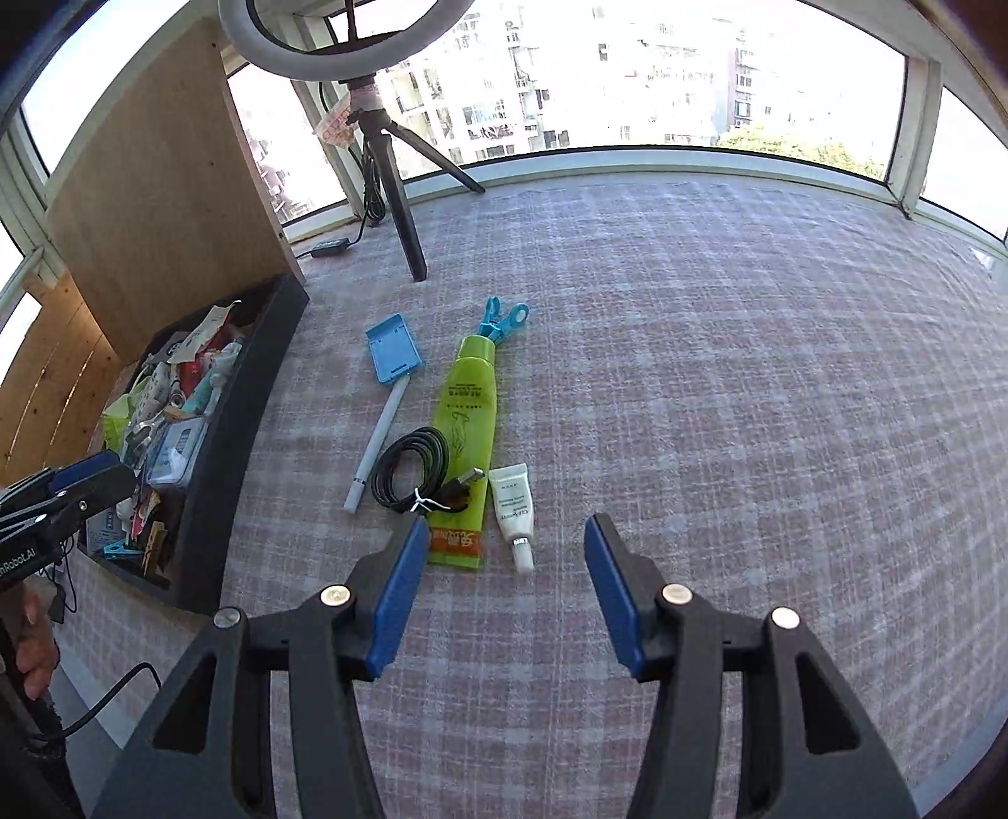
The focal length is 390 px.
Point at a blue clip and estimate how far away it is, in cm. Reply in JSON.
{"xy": [491, 328], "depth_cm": 28.8}
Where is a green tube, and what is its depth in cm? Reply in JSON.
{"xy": [467, 411], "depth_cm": 25.0}
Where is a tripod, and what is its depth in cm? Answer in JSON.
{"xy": [376, 123], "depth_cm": 27.9}
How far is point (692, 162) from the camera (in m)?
0.385
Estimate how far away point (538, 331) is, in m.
0.294
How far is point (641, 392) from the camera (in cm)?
24.8
